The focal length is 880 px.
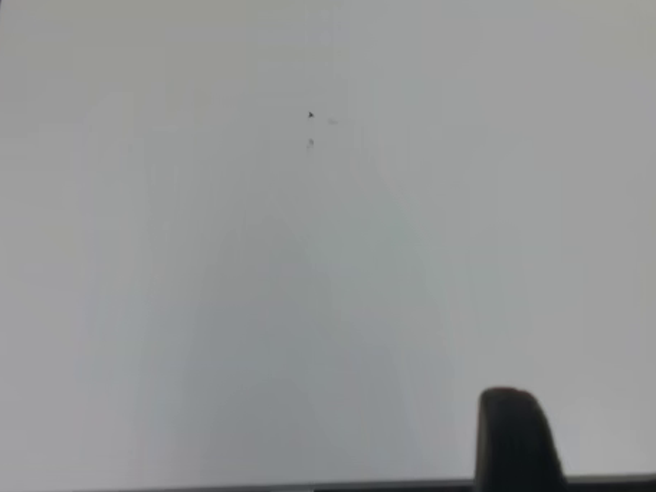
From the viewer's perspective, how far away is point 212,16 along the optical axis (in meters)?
0.60

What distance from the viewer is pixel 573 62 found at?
561 mm

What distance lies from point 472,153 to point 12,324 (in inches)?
11.30

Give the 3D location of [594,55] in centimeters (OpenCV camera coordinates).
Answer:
(17.1, -12.2, 56.2)

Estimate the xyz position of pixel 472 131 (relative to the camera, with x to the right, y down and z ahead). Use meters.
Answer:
(0.090, -0.071, 0.544)

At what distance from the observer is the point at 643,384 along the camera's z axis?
1.527ft

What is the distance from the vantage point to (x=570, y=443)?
17.89 inches

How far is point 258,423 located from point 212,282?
89 mm

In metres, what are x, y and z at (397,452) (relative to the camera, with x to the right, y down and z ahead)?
(0.036, 0.108, 0.459)

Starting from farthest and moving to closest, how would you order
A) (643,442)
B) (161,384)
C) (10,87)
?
(10,87) → (161,384) → (643,442)

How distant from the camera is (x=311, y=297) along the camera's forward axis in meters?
0.50

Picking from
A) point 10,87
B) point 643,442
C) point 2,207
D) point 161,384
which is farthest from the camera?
point 10,87

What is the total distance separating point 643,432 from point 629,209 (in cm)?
13.2

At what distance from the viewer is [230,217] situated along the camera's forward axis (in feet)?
1.74

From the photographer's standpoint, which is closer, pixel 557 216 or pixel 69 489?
pixel 69 489

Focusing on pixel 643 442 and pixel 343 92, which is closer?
pixel 643 442

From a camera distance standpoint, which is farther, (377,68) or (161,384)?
(377,68)

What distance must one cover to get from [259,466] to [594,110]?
295 mm

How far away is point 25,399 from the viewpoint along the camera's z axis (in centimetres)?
48.9

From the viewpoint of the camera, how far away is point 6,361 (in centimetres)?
50.0

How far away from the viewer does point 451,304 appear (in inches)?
19.44

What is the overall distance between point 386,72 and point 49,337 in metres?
0.26

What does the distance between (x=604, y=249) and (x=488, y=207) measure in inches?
2.78
